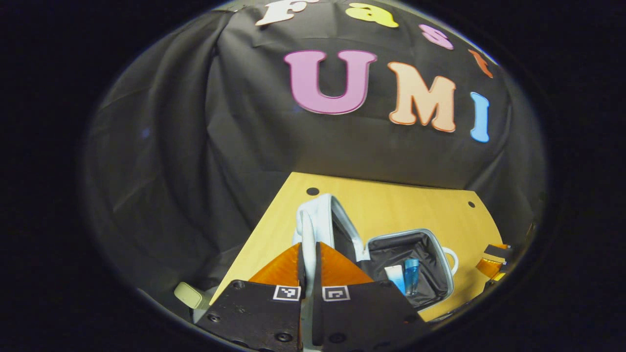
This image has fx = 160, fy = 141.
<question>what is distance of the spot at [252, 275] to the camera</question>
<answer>about 31.8 cm</answer>
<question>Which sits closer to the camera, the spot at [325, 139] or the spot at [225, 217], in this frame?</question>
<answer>the spot at [325, 139]</answer>
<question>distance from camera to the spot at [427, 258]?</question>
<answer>about 31.1 cm</answer>
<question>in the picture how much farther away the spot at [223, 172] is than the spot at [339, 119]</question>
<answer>about 20.0 cm</answer>
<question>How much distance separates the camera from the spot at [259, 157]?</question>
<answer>about 72.6 cm</answer>
